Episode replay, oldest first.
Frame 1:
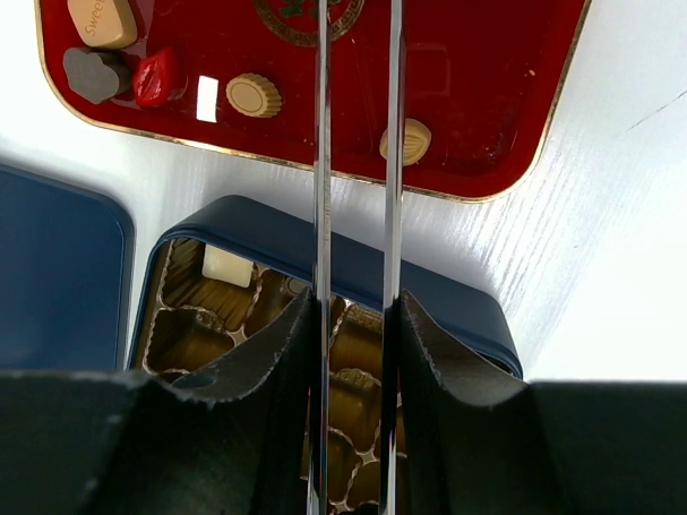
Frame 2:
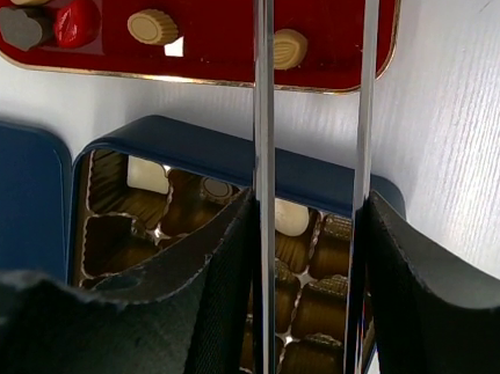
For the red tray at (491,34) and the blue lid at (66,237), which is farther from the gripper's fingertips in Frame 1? The blue lid.
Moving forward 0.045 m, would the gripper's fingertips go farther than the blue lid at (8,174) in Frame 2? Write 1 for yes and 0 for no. 0
